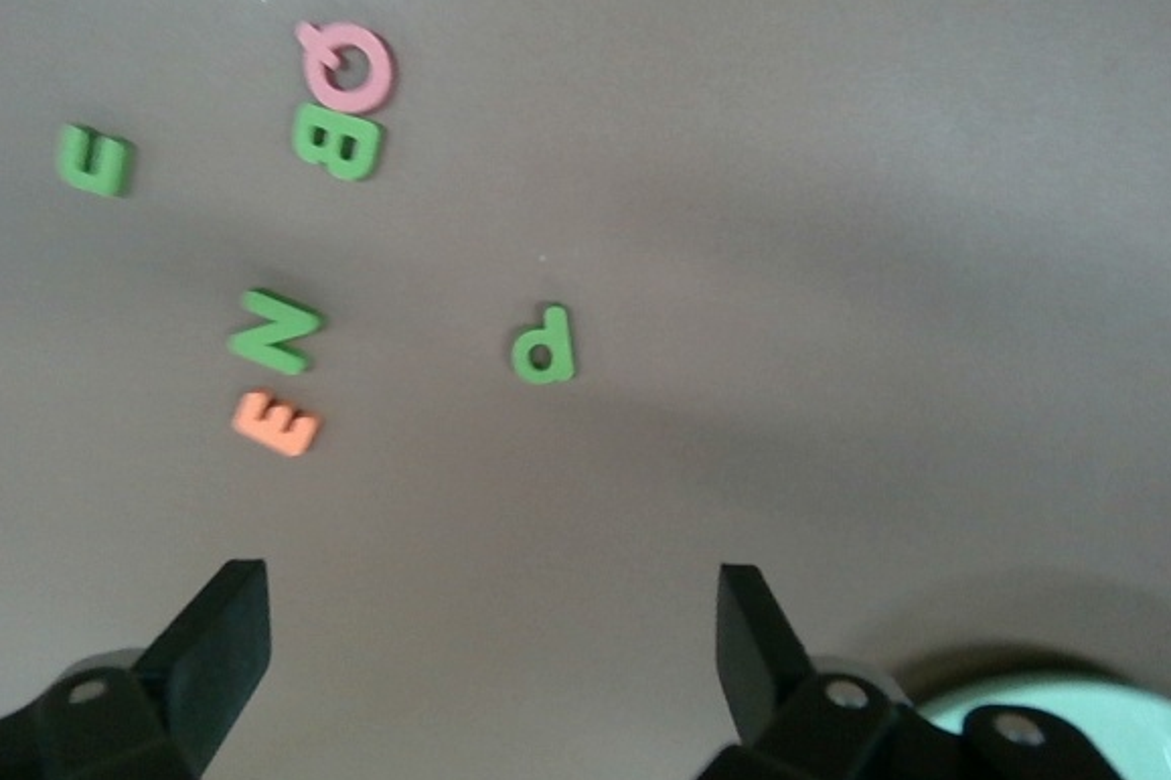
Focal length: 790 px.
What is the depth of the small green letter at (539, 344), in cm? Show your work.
Real size: about 2.4 cm
Edges: (513, 348), (569, 341)
Size in the image = sqrt((569 - 513)^2 + (348 - 341)^2) = 56 px
Distance = focal length * real size / size in the image = 790 * 2.4 / 56 = 33.9 cm
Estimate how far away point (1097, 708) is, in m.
0.362
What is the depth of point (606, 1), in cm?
29.5
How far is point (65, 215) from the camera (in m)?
0.326
